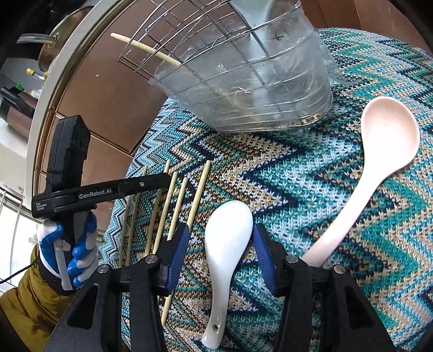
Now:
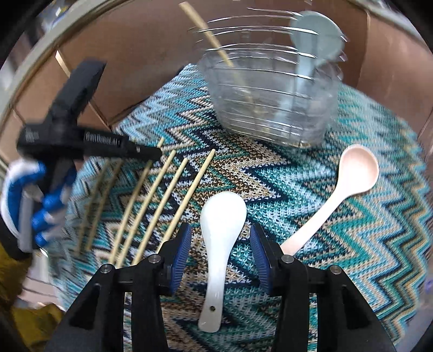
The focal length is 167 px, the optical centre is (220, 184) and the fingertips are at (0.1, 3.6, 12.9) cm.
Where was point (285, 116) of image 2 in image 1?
[265, 94]
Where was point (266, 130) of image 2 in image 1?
[255, 119]
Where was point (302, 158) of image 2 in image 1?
[311, 139]
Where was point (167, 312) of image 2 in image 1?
[185, 332]
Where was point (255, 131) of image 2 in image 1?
[244, 124]
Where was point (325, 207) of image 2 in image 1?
[352, 202]
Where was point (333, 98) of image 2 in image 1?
[307, 42]
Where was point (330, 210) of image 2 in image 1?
[359, 207]
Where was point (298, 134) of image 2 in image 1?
[291, 111]
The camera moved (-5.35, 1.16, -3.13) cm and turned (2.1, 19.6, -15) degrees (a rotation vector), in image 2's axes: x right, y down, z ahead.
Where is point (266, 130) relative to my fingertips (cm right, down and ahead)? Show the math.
Match in image 1: (255, 119)
Lens distortion: small
Without the rotation = (255, 119) rotated by (-2.1, -19.6, 15) degrees = (212, 131)
Shift in x = 212 − 266 = -54 px
Pixels from centre = 212 − 220 = -8 px
Depth = (focal length × move right − pixels from centre × move ahead) / shift = (167 × (-5.35) − (-8) × (-3.13)) / (-54) = (-893.45 − 25.04) / (-54) = -918.49 / (-54) = 17.0 cm
Right of the camera ≈ 5.0 cm
Down from the camera ≈ -5.8 cm
From the fingertips = (right, down, depth) − fingertips = (5.0, -5.8, 17.0) − (0.1, 3.6, 12.9) = (4.9, -9.4, 4.1) cm
Is that point where the fingertips would close? no
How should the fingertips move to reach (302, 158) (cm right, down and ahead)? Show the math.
Match in image 1: (311, 139)
Lens distortion: large, but it mostly cancels out here
Without the rotation = (311, 139) rotated by (-2.1, -19.6, 15) degrees = (253, 165)
Shift in x = 253 − 302 = -49 px
Pixels from centre = 253 − 220 = 33 px
Depth = (focal length × move right − pixels from centre × move ahead) / shift = (167 × (-5.35) − 33 × (-3.13)) / (-49) = (-893.45 − (-103.29)) / (-49) = -790.16 / (-49) = 16.1 cm
Right of the camera ≈ 8.7 cm
Down from the camera ≈ -2.7 cm
From the fingertips = (right, down, depth) − fingertips = (8.7, -2.7, 16.1) − (0.1, 3.6, 12.9) = (8.6, -6.3, 3.2) cm
Is that point where the fingertips would close? no
